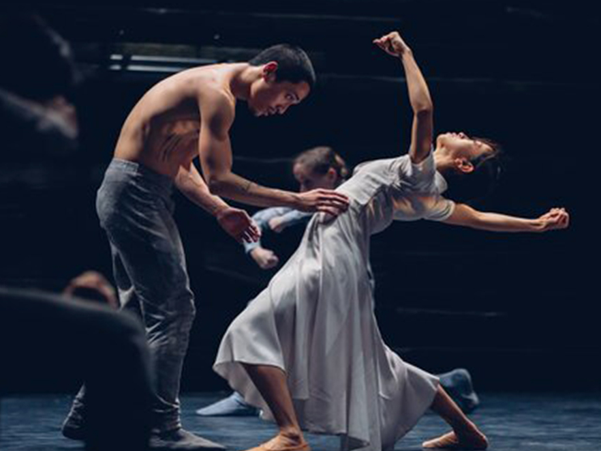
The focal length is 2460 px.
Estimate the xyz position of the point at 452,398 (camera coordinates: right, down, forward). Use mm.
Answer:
(681, 775, 11035)

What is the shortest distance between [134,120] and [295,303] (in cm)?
80

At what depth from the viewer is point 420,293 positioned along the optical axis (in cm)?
1390

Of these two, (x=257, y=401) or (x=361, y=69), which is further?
(x=361, y=69)

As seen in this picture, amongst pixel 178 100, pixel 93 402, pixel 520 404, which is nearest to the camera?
pixel 93 402

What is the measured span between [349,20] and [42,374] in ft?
30.7

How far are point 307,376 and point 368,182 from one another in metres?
0.74

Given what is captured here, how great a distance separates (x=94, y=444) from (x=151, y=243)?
12.5 feet

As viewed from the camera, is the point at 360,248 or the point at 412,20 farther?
the point at 412,20

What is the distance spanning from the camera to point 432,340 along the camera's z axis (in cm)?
1384

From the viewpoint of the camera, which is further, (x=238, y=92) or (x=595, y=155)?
(x=595, y=155)

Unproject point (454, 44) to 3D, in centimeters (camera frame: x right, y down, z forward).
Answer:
(87, -102, 1383)

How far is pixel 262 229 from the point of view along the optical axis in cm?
1183

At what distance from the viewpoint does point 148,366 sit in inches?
160

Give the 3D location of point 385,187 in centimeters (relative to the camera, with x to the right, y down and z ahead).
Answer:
(29, -13, 833)

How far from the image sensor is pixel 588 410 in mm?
11606

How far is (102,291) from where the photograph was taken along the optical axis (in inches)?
185

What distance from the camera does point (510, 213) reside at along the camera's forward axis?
13.9 m

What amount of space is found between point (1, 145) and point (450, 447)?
15.4ft

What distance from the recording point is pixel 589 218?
14.1 metres

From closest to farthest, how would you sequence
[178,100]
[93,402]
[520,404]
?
[93,402] < [178,100] < [520,404]

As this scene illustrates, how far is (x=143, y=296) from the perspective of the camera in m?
8.00

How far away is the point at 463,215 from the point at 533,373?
18.2 ft
